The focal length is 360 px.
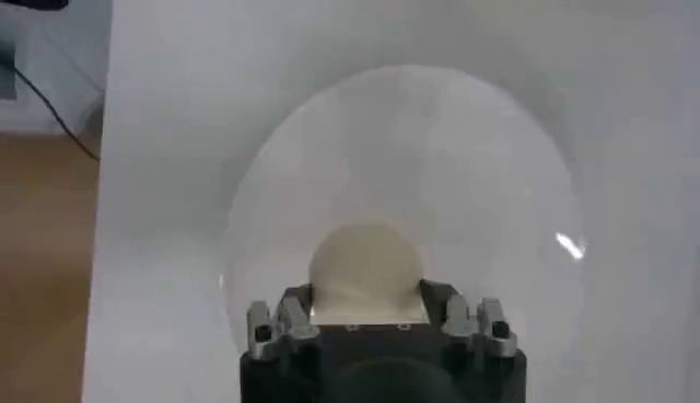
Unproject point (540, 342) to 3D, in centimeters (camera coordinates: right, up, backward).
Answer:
(17.4, -12.5, -32.7)

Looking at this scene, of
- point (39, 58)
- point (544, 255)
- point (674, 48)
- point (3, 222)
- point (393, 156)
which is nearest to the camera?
point (393, 156)

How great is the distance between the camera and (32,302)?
86.4 cm

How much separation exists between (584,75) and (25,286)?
3.890 ft

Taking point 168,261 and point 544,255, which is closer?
point 168,261

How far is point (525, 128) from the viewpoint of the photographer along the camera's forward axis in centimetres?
30.1

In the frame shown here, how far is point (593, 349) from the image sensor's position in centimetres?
35.6

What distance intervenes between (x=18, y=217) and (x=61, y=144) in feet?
0.661

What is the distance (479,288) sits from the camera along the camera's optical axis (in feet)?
1.039

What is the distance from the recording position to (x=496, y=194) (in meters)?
0.312

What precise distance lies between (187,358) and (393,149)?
0.224m

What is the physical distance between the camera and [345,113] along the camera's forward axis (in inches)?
10.48

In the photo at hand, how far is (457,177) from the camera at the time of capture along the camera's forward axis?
30.4cm

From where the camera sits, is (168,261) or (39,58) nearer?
(168,261)

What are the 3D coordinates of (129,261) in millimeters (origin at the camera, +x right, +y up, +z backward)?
(-160, -39, -253)

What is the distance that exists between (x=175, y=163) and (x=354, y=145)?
133mm

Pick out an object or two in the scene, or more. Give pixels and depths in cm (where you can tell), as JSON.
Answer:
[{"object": "plate", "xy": [439, 142], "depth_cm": 29.4}, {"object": "baozi", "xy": [364, 271]}]

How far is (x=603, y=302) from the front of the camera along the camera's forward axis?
35.7 cm
